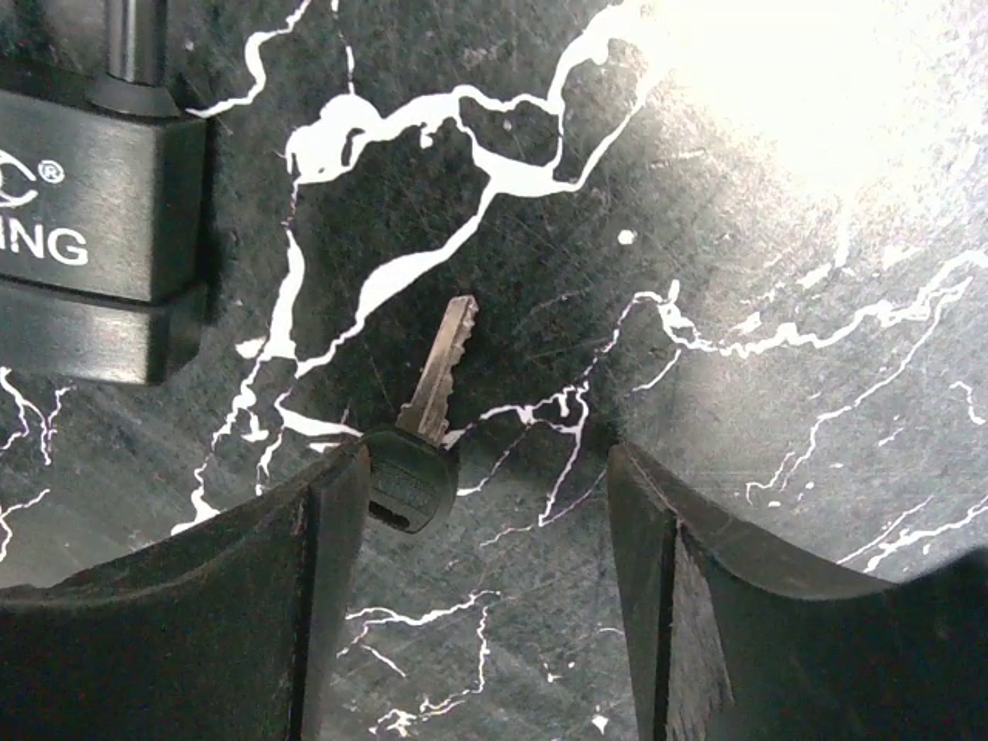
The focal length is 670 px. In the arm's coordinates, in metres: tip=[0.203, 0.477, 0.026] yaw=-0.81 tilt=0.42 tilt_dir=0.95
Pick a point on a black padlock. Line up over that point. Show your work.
Black padlock: at (34, 162)
Going straight down, the gripper lands at: (487, 442)
Error right in the image ≈ -0.066 m
Error up in the image ≈ 0.067 m
Image right, in the arm's axes = (cos(yaw), sin(yaw)) = (cos(-0.81), sin(-0.81)) = (0.689, -0.724)
Image up, in the arm's axes = (-sin(yaw), cos(yaw)) = (0.724, 0.689)
Move = error right × image right + error up × image up = -0.066 × (0.689, -0.724) + 0.067 × (0.724, 0.689) = (0.003, 0.094) m
Goal = tip + move = (0.203, 0.477) + (0.003, 0.094) = (0.206, 0.571) m
Length of the move = √(0.003² + 0.094²) = 0.094 m
Lined up to begin with (within 0.02 m)? 0.094 ≥ 0.02, so no
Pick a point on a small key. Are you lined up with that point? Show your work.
Small key: at (416, 466)
Going straight down, the gripper lands at: (487, 442)
Error right in the image ≈ -0.014 m
Error up in the image ≈ 0.003 m
Image right, in the arm's axes = (cos(yaw), sin(yaw)) = (cos(-0.81), sin(-0.81)) = (0.689, -0.724)
Image up, in the arm's axes = (-sin(yaw), cos(yaw)) = (0.724, 0.689)
Move = error right × image right + error up × image up = -0.014 × (0.689, -0.724) + 0.003 × (0.724, 0.689) = (-0.007, 0.012) m
Goal = tip + move = (0.203, 0.477) + (-0.007, 0.012) = (0.196, 0.489) m
Length of the move = √((-0.007)² + 0.012²) = 0.014 m
Lined up (within 0.02 m)? 0.014 < 0.02, so yes
